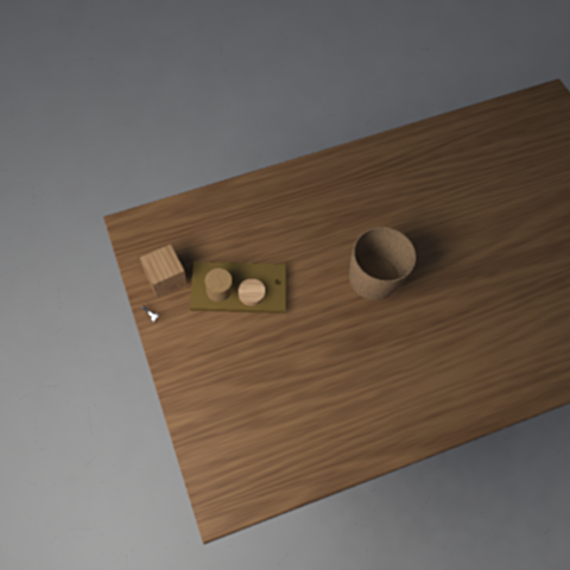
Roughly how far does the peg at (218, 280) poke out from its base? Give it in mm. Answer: roughly 33 mm
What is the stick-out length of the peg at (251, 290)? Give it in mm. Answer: roughly 12 mm
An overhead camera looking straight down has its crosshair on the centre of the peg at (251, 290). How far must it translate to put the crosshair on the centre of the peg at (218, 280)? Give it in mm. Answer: roughly 49 mm
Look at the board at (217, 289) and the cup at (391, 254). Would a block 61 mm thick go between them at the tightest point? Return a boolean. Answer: true
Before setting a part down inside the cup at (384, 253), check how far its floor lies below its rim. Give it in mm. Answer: roughly 71 mm
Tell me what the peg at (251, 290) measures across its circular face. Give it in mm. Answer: roughly 39 mm
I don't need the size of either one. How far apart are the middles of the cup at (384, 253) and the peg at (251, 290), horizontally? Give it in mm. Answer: roughly 188 mm
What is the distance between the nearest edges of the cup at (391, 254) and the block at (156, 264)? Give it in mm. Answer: roughly 241 mm
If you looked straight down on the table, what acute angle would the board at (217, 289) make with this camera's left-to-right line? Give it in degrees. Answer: roughly 0 deg
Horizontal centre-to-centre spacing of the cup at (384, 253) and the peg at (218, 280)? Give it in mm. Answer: roughly 235 mm
